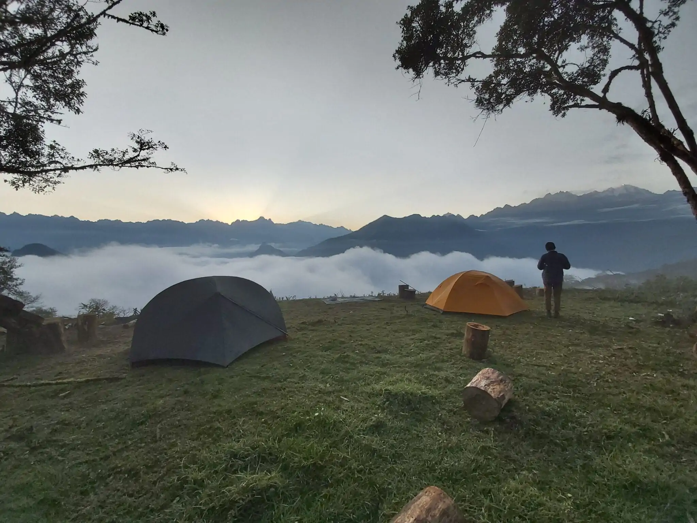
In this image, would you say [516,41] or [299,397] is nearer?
[299,397]

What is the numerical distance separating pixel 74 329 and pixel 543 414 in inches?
481

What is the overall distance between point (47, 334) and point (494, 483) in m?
9.98

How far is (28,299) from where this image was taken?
37.9 ft

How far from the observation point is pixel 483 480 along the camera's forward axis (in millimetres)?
3131

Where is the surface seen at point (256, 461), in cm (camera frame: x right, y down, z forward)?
(-103, 223, 342)

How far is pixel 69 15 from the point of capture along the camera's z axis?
581 cm

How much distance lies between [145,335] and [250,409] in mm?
3523

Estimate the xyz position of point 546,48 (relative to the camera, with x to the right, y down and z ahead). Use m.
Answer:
(4.81, -5.20, 7.48)

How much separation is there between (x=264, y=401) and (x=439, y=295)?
7556 mm

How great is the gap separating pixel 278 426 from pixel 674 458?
4.57 metres

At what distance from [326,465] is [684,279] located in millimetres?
18616

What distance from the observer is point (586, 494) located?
295 cm

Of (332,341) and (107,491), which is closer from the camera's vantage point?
(107,491)

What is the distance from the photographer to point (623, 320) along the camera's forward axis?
877cm

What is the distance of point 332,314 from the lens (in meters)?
10.7

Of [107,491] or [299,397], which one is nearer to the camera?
[107,491]

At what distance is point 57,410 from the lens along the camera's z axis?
482cm

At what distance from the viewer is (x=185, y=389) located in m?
5.21

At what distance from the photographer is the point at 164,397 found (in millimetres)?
4992

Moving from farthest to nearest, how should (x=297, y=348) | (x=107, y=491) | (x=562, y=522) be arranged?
(x=297, y=348) > (x=107, y=491) > (x=562, y=522)

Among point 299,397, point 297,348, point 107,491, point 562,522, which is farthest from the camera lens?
point 297,348

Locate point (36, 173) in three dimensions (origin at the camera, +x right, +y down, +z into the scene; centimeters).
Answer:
(-734, -208, 721)
